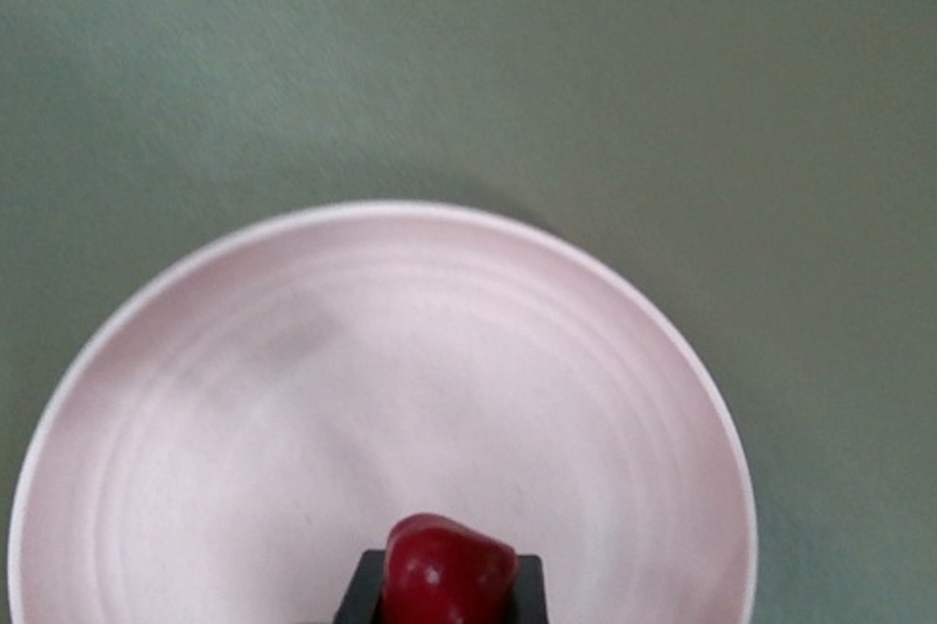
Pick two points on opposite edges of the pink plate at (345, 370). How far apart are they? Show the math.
Actual span ≈ 18.3 cm
Opposite edges: (25, 463), (732, 428)
Span in pixels = √((732 − 25)² + (463 − 428)²) = 708 px
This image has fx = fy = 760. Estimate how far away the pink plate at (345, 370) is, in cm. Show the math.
Distance from the camera = focal length × actual span ÷ span in pixels = 760 × 18.3 ÷ 708 = 19.6 cm
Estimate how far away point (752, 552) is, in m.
0.212
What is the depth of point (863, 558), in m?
0.247
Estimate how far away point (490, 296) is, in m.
0.212
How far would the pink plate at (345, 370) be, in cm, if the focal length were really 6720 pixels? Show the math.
Distance from the camera = focal length × actual span ÷ span in pixels = 6720 × 18.3 ÷ 708 = 173.7 cm
